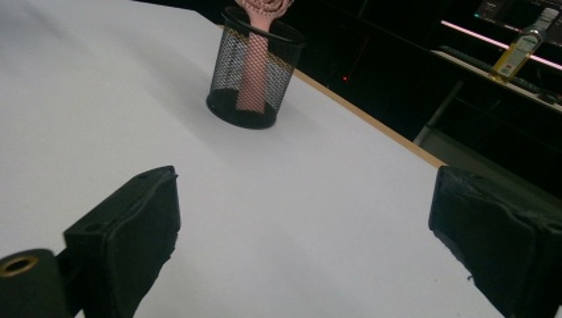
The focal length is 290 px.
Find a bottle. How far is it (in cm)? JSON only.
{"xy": [524, 44], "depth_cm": 99.1}
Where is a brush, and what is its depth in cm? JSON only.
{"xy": [256, 60], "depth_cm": 26.9}
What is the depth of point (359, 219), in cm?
25.1
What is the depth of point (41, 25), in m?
0.338
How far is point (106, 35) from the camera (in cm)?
38.2
